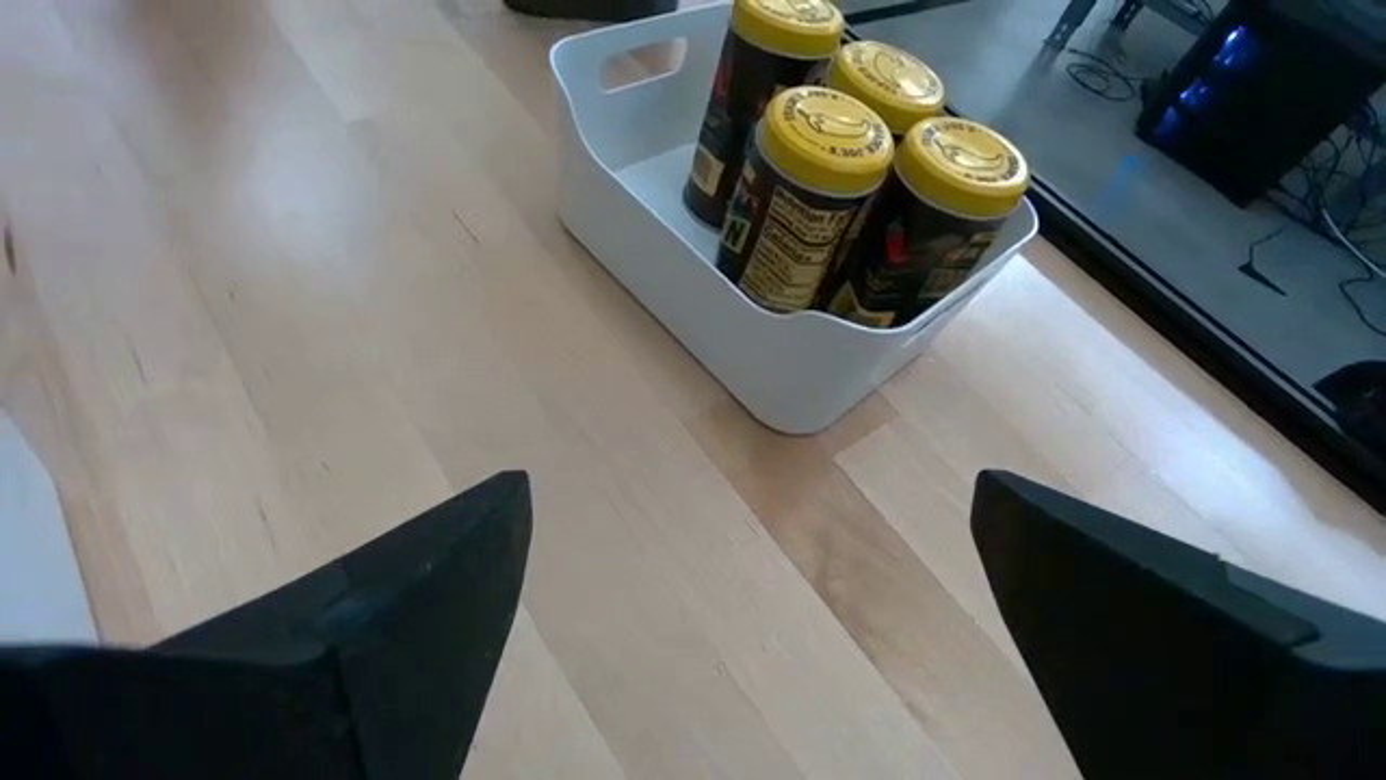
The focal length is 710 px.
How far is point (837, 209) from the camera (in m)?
0.254
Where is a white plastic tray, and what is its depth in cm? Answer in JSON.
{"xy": [802, 360], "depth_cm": 26.4}
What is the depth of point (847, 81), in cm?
27.8
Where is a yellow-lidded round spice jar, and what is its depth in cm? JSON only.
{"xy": [945, 204], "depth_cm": 25.3}
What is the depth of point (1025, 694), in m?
0.259
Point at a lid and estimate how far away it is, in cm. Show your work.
Pixel: (878, 74)
Opposite edges: (841, 48), (931, 115)
Size in the image = √((931 - 841)² + (115 - 48)²) = 112 px
Physical size ≈ 4.6 cm
Depth = focal length · physical size / size in the image = 710 · 4.6 / 112 = 29.2 cm
